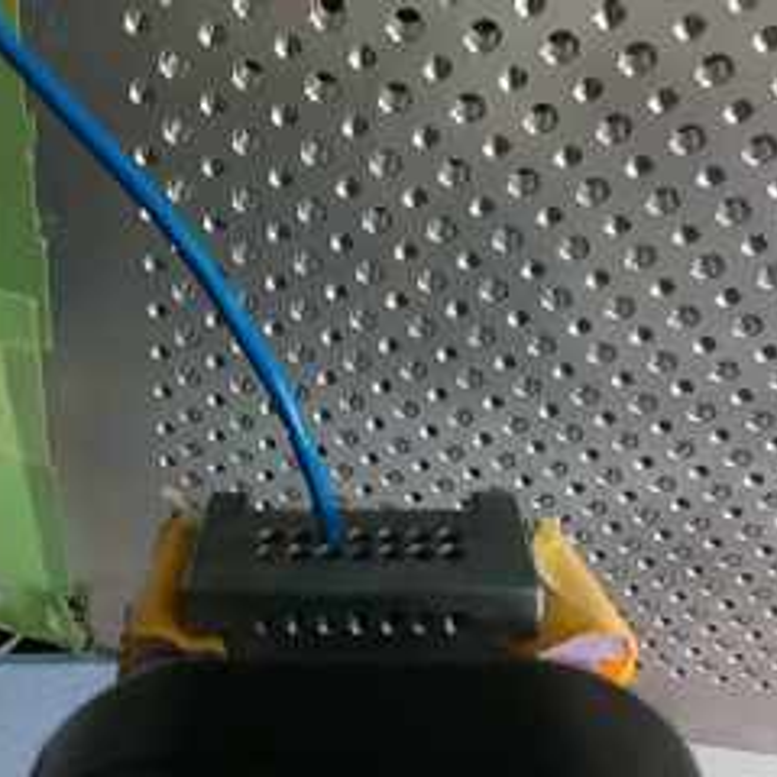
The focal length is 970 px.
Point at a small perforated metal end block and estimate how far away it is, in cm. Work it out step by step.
Pixel: (422, 587)
Edges: (189, 573), (532, 573)
Span in pixels = 532 − 189 = 343 px
Physical span ≈ 3.9 cm
Distance = focal length × physical span ÷ span in pixels = 970 × 3.9 ÷ 343 = 11.0 cm
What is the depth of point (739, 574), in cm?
40.3
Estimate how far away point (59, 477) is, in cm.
40.8
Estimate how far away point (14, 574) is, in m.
0.468
